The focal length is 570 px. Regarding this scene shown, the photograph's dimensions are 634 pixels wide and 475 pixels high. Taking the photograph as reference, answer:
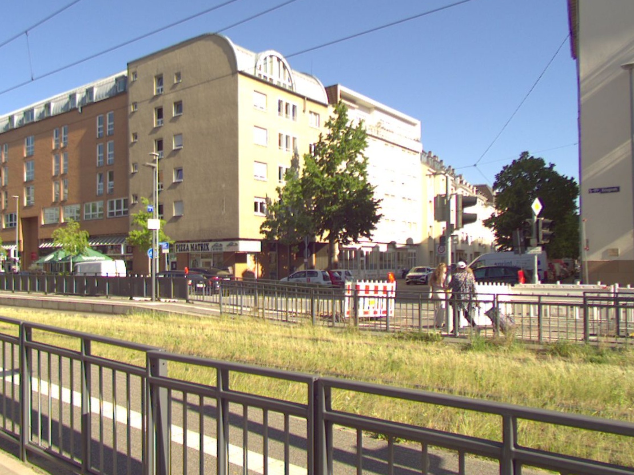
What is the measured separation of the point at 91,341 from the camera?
35.5ft

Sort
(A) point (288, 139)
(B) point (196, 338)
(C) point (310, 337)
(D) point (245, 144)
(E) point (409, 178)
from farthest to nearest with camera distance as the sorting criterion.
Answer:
(E) point (409, 178)
(A) point (288, 139)
(D) point (245, 144)
(C) point (310, 337)
(B) point (196, 338)

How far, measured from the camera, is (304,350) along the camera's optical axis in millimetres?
10374

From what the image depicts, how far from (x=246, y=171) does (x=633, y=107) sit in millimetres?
26768

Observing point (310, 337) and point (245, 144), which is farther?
point (245, 144)

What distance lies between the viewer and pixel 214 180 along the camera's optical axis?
144 feet

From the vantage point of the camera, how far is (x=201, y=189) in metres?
44.6

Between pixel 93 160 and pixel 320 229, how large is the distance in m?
24.6

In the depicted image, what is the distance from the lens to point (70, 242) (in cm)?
4413

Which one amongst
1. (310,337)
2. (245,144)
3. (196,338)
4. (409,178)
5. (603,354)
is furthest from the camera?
(409,178)

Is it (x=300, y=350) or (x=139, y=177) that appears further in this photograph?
(x=139, y=177)

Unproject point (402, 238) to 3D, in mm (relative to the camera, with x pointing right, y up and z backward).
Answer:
(9660, -213, -69563)

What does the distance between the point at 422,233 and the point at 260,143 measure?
112 feet

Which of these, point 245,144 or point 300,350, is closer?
point 300,350

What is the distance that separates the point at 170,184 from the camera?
46.5 meters

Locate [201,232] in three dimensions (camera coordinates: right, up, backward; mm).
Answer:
(-9183, 441, -44454)

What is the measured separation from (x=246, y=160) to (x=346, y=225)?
8.91 metres

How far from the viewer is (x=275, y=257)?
161ft

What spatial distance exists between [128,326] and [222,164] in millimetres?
31127

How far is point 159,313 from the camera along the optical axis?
1547 cm

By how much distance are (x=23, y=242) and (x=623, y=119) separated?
5891cm

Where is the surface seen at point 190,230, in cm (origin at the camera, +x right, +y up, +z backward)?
(-1019, 57, -4509)

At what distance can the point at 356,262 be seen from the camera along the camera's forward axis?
200ft
